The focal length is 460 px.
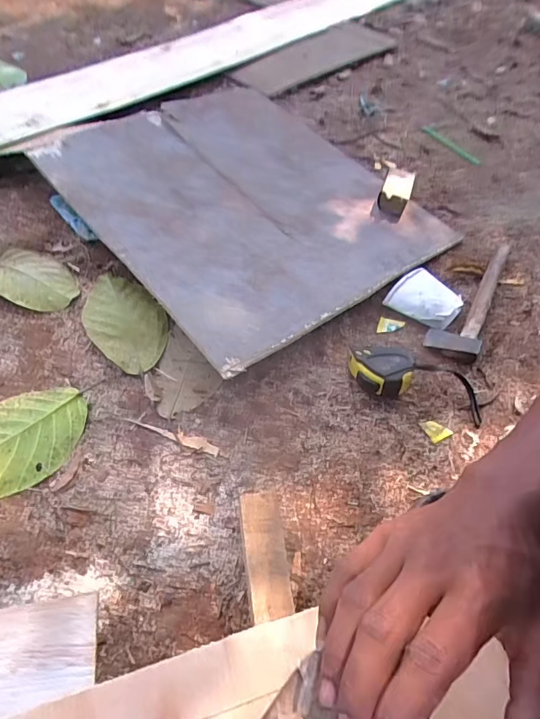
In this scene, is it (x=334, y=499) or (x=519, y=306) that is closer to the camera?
(x=334, y=499)

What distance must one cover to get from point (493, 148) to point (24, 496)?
1.091 metres

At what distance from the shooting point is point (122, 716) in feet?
1.149

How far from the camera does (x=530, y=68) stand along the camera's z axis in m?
1.217

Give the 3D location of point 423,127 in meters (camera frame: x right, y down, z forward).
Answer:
(0.346, -0.524, 1.038)

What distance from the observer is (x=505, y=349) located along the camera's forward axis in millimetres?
660

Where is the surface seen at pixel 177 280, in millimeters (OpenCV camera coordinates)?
(-131, -112, 649)

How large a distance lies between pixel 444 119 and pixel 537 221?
381 millimetres

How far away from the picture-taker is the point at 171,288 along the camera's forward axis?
63.5 centimetres

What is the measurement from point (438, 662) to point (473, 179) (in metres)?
0.931

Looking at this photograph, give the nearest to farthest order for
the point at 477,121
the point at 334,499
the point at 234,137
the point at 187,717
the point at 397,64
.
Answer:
the point at 187,717 → the point at 334,499 → the point at 234,137 → the point at 477,121 → the point at 397,64

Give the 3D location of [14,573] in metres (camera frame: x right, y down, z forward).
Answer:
(-0.257, 0.216, 0.462)

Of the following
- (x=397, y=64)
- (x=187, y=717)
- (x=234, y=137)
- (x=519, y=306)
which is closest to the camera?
(x=187, y=717)

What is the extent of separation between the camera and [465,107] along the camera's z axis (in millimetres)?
1100

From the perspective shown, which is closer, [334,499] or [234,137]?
[334,499]

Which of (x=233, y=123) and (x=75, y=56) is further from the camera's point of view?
(x=75, y=56)

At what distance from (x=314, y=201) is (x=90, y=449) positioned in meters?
0.552

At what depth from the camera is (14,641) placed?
1.235ft

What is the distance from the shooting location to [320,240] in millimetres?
740

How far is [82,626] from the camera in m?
0.383

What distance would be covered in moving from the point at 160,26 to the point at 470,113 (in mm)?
978

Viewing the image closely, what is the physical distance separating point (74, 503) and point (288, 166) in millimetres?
692

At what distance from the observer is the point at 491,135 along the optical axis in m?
1.024
